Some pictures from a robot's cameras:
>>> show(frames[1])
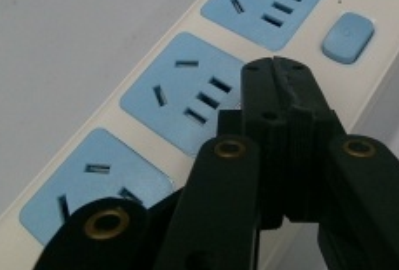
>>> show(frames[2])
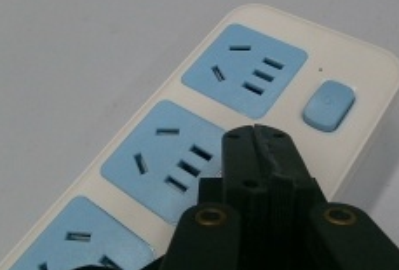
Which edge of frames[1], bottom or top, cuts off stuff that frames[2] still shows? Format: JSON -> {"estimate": "top"}
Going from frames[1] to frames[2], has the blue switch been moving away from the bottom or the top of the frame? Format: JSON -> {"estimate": "the top"}
